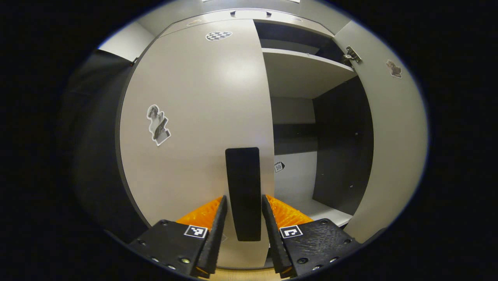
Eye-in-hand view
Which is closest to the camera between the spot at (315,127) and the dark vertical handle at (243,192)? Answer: dark vertical handle at (243,192)
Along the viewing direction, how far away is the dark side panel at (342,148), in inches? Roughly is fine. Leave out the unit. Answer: 11
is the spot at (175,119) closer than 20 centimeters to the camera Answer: Yes.
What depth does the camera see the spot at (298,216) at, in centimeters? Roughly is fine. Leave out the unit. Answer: 8
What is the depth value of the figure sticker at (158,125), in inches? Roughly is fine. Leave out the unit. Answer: 6
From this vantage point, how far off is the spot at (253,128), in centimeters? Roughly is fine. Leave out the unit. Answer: 15
